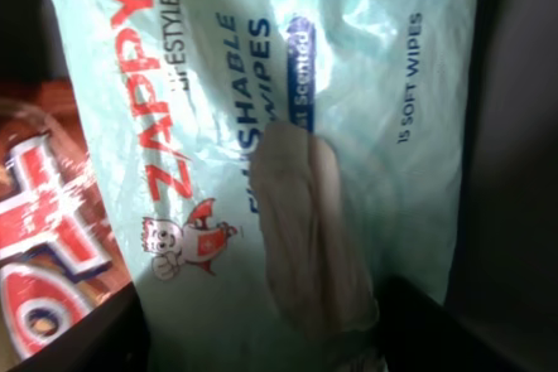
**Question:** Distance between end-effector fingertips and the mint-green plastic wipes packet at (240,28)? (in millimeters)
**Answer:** The distance separating the mint-green plastic wipes packet at (240,28) from the fingertips is 62 mm.

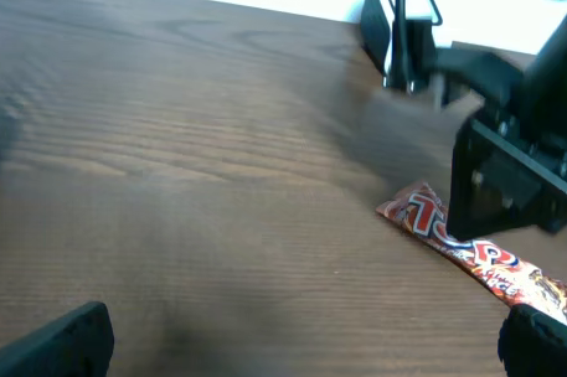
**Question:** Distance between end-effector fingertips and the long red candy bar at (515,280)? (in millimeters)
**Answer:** The distance separating the long red candy bar at (515,280) from the fingertips is 256 mm.

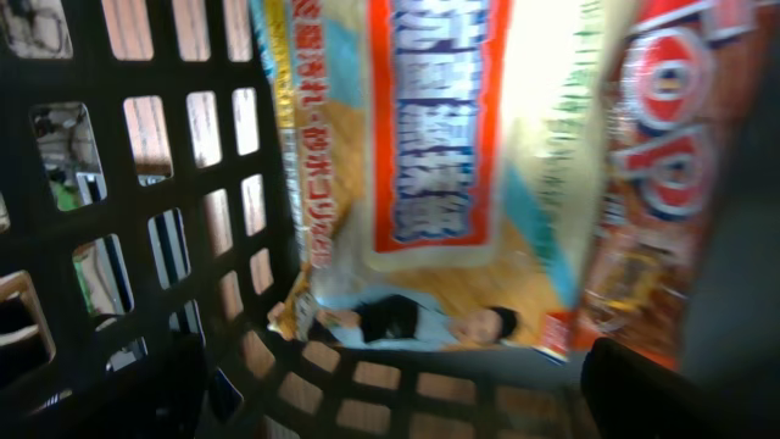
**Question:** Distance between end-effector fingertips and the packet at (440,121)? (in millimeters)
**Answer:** The distance separating the packet at (440,121) from the fingertips is 72 mm.

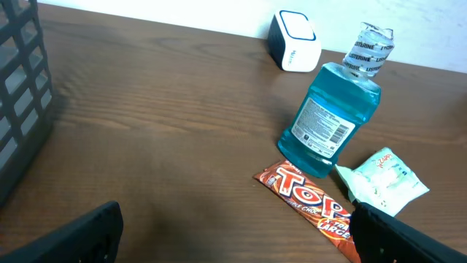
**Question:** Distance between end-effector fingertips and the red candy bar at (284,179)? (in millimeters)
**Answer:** The distance separating the red candy bar at (284,179) from the fingertips is 187 mm.

